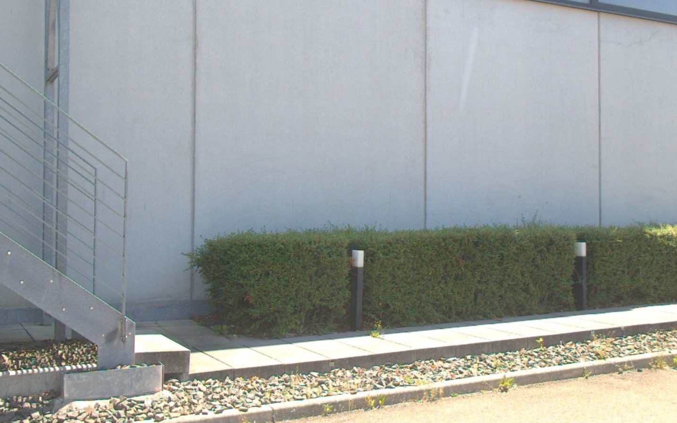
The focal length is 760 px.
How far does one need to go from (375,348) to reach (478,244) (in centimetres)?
211

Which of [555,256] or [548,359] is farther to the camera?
[555,256]

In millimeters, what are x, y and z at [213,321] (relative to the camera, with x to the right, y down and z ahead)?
(-1216, 1017, 7449)

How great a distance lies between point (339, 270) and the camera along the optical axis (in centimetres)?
715

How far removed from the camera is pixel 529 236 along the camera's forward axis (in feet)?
27.1

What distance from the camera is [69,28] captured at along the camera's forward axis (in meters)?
6.89

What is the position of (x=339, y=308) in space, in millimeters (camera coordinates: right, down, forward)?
(11, 865, 7239)

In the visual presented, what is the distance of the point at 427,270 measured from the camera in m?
7.64

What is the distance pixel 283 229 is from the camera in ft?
27.0

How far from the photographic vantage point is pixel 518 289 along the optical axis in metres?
8.27

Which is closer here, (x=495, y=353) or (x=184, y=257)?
(x=495, y=353)

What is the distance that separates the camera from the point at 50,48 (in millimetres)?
6778

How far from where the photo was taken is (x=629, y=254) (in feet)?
29.5

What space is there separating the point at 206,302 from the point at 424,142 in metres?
3.20

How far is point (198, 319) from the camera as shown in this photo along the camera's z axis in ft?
24.9

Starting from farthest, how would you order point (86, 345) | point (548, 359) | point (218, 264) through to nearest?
point (218, 264)
point (548, 359)
point (86, 345)

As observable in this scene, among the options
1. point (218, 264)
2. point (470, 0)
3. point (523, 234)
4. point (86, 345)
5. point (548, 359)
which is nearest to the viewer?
point (86, 345)

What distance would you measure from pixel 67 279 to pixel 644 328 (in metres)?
5.43

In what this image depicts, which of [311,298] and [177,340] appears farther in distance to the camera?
[311,298]

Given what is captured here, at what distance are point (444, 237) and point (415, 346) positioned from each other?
1.53 meters

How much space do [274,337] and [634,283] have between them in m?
4.61

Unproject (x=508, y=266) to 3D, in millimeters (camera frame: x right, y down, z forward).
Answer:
(1791, 551, 8172)

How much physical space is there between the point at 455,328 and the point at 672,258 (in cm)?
356
